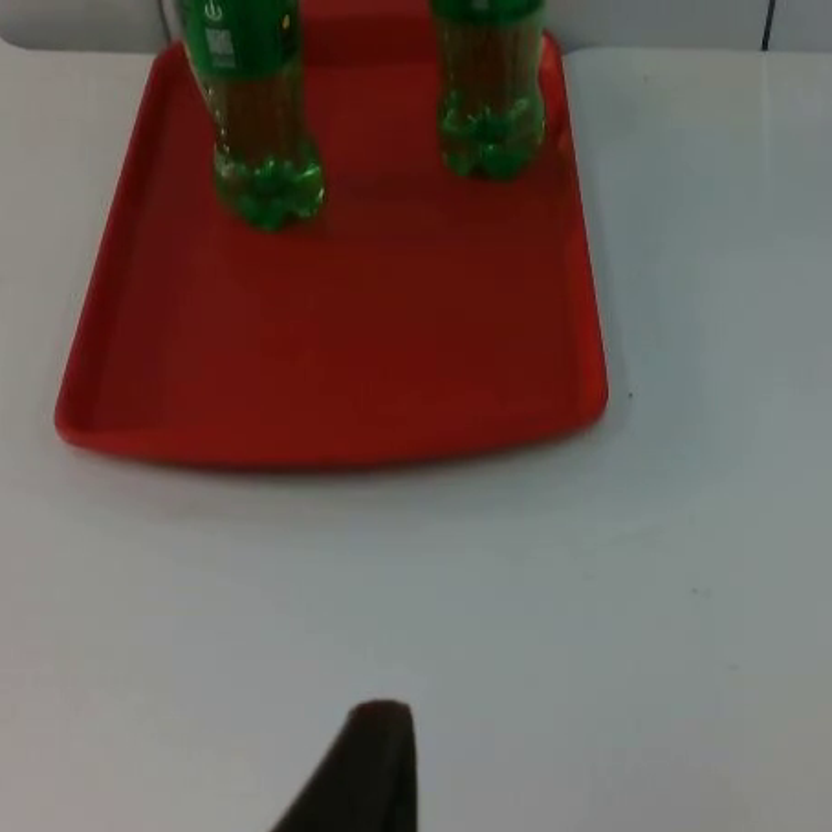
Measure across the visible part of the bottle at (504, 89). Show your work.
True size ≈ 5.3 cm
Edges: (442, 89), (539, 89)
Size in pixels = 539 - 442 = 97 px
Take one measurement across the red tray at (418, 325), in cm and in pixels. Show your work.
True size ≈ 25.6 cm
Edges: (100, 247), (586, 235)
Size in pixels = sqrt((586 - 100)^2 + (247 - 235)^2) = 486 px
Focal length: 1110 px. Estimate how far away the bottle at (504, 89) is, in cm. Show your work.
Depth = focal length * true size / size in pixels = 1110 * 5.3 / 97 = 60.6 cm
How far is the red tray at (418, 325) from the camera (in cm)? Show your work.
Depth = focal length * true size / size in pixels = 1110 * 25.6 / 486 = 58.5 cm
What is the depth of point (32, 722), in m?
0.429
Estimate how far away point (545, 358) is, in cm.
54.3
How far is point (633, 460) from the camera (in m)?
0.502
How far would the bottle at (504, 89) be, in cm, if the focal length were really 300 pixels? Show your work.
Depth = focal length * true size / size in pixels = 300 * 5.3 / 97 = 16.4 cm
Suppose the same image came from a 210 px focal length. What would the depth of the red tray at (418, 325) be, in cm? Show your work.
Depth = focal length * true size / size in pixels = 210 * 25.6 / 486 = 11.1 cm
